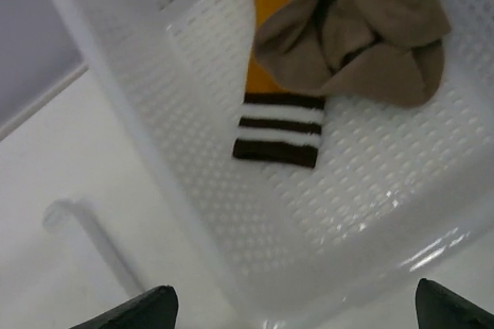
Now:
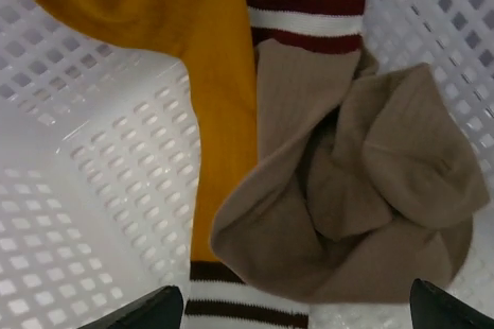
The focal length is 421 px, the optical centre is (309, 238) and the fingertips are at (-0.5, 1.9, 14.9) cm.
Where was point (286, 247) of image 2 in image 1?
[305, 70]
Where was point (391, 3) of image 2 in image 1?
out of view
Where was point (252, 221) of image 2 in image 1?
[282, 52]
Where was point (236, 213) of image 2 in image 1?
[269, 35]
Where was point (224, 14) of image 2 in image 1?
out of view
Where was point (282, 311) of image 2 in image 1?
[303, 122]
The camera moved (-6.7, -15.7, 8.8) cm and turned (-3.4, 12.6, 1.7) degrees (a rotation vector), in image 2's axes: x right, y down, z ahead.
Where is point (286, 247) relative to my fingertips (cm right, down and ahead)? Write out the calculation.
In image 1: (305, 70)
Lens distortion: small
Corrected for the turn = (305, 70) rotated by (3.4, -12.6, -1.7) degrees = (204, 37)
Parallax in y = 37 − 247 = -210 px
Pixels from centre = 37 − 238 = -201 px
Depth = (focal length × move down − pixels from centre × move ahead) / parallax = (421 × (-15.7) − (-201) × 8.8) / (-210) = (-6609.7 − (-1768.8)) / (-210) = -4840.9 / (-210) = 23.1 cm
Right of the camera = (x − centre x) × depth / focal length = (286 − 309) × 23.1 / 421 = -1.3 cm
Down from the camera = (y − centre y) × depth / focal length = (247 − 238) × 23.1 / 421 = 0.5 cm
Offset = (right, down, depth) − fingertips = (-1.3, 0.5, 23.1) − (-0.5, 1.9, 14.9) = (-0.8, -1.4, 8.2) cm
Would closing now pinch that exact spot? no
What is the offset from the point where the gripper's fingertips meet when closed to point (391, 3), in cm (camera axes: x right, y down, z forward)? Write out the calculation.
In image 1: out of view, so can't triangulate
Depth by eye ≈ 21.3 cm
Right of the camera = (x − centre x) × depth / focal length = (391 − 309) × 21.3 / 421 = 4.1 cm
Down from the camera = (y − centre y) × depth / focal length = (3 − 238) × 21.3 / 421 = -11.9 cm
Offset = (right, down, depth) − fingertips = (4.1, -11.9, 21.3) − (-0.5, 1.9, 14.9) = (4.6, -13.8, 6.4) cm
Would closing now pinch that exact spot? no
